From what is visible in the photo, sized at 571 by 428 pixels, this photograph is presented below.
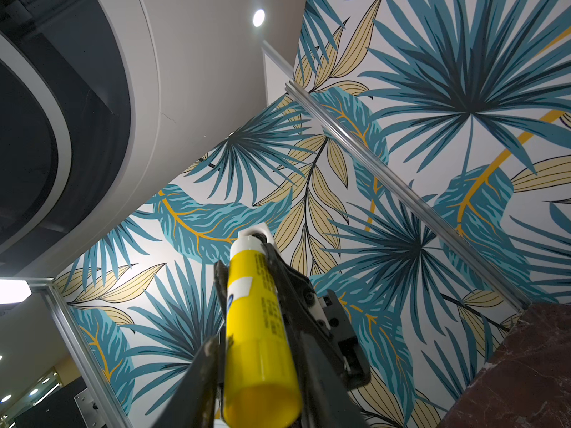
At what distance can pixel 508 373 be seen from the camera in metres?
0.610

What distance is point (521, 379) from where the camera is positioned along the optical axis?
580mm

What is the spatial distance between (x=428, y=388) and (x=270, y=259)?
804 millimetres

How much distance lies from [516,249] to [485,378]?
0.300m

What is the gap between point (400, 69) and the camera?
1.919ft

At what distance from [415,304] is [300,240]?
368 mm

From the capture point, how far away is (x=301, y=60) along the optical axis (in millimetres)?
783

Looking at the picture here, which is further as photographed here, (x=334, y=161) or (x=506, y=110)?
(x=334, y=161)

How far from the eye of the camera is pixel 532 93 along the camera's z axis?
1.503 ft

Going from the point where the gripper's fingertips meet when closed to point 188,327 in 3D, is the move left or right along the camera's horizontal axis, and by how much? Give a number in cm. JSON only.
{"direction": "left", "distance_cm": 26.8}

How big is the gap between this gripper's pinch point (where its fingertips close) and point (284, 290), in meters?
0.037

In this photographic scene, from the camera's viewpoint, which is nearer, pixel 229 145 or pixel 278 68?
pixel 229 145

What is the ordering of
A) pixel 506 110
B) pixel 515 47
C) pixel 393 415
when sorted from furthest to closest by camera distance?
pixel 393 415 → pixel 506 110 → pixel 515 47

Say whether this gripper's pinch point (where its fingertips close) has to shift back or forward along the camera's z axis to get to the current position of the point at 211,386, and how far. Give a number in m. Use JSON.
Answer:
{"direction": "back", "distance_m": 0.019}

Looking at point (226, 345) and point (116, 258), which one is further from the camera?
point (116, 258)

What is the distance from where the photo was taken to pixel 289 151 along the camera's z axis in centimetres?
82.3

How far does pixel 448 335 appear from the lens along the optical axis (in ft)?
2.427

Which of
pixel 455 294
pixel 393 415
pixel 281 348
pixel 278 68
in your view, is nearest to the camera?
pixel 281 348

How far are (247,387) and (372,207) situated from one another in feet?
2.596

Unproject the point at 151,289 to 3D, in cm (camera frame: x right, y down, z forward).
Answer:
(-40.2, 21.0, 67.8)

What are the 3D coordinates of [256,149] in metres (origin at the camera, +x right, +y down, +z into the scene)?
(-0.103, -0.205, 0.811)

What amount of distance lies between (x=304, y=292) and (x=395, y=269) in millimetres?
676

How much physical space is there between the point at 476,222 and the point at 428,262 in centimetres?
15.9

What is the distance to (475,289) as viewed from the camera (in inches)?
30.70

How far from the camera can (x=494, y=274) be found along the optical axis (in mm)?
765

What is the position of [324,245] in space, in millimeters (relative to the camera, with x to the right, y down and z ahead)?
(115, 90, 762)

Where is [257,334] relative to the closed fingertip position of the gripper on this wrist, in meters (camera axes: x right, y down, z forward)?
(0.000, -0.008, -0.008)
